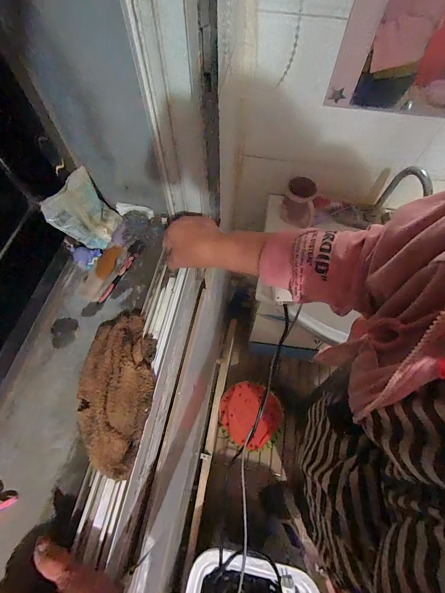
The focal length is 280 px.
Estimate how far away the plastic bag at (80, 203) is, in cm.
55.1
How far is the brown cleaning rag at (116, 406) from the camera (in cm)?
41.9
